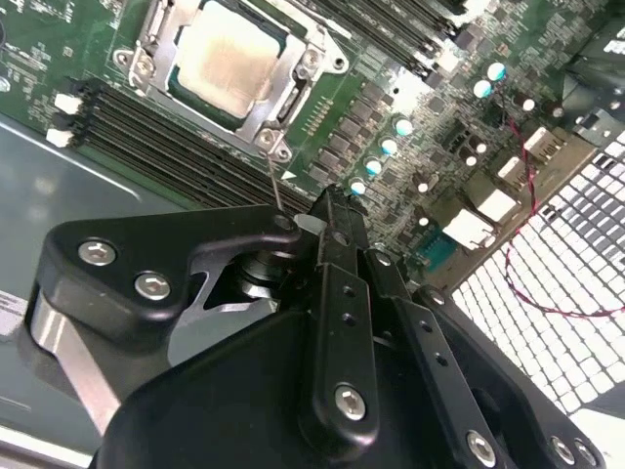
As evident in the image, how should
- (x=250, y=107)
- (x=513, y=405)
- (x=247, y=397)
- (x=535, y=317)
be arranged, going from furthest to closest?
1. (x=250, y=107)
2. (x=535, y=317)
3. (x=513, y=405)
4. (x=247, y=397)

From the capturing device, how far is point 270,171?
0.723 feet

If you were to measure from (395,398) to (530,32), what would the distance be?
187 mm

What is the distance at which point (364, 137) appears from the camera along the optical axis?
209mm

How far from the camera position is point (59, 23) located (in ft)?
0.615

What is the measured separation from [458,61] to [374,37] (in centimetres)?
4.1

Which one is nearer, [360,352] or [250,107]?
[360,352]

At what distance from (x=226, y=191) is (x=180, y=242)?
0.150 metres

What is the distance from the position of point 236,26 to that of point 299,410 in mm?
172

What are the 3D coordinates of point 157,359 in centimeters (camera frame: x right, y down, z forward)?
(-2.7, 2.3, 6.9)

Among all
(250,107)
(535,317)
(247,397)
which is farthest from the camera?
(250,107)

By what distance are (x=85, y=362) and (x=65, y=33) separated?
19.2 centimetres

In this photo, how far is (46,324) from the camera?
2.74 inches

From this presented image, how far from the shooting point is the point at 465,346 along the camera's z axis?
102 mm

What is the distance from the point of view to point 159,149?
217 millimetres

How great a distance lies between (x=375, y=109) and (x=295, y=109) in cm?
4.2

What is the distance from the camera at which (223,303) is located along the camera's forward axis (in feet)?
0.339

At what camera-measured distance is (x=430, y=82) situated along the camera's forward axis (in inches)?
6.96

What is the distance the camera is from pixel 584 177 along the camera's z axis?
0.570 ft

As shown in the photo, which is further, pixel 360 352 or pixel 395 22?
pixel 395 22

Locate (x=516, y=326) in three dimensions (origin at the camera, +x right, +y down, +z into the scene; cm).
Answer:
(9.0, 4.1, 16.9)

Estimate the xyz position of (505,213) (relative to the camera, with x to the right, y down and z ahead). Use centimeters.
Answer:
(10.1, -1.0, 20.0)
